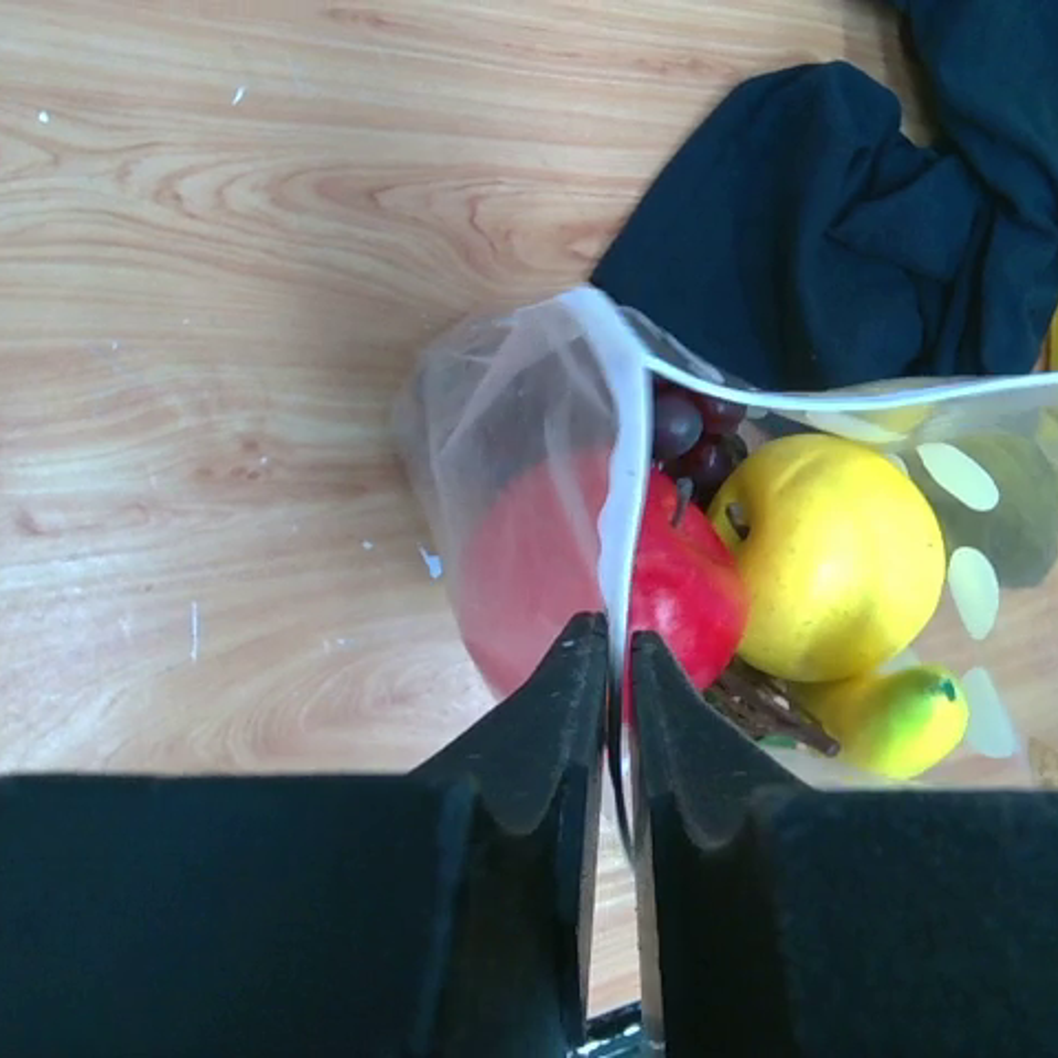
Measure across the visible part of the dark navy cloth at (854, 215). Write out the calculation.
Real span: about 14.3 cm
Edges: (854, 69), (854, 382)
Span in pixels = 382 - 69 = 313 px
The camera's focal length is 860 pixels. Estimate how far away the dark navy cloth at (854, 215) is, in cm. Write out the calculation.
Depth = focal length * real span / span in pixels = 860 * 14.3 / 313 = 39.3 cm
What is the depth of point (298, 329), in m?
0.331
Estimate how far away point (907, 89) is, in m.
0.444
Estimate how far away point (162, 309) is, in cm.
31.1
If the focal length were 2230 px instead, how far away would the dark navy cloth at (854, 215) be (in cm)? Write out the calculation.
Depth = focal length * real span / span in pixels = 2230 * 14.3 / 313 = 101.9 cm
